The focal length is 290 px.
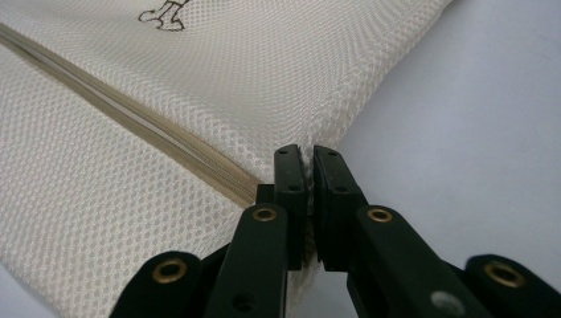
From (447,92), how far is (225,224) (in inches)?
6.13

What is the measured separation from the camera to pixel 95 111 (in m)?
0.153

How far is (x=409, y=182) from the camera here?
14.9cm

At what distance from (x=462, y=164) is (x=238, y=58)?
145 millimetres

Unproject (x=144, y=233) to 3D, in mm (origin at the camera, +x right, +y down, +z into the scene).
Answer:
(-50, 28, 107)

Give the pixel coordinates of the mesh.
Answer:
[200,68]

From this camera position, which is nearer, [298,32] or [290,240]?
[290,240]

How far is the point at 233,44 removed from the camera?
193 millimetres

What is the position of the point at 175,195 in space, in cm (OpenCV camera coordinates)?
(-4.2, 1.5, 11.5)

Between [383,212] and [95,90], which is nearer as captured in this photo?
[383,212]

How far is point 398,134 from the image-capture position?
163mm

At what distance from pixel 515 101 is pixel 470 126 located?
0.035 meters

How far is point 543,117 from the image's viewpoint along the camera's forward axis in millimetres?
163

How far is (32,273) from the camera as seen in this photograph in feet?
0.336

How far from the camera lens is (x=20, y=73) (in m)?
0.174

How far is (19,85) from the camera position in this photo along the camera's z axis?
0.170 metres

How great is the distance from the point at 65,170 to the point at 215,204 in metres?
0.079

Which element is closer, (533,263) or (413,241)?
(413,241)
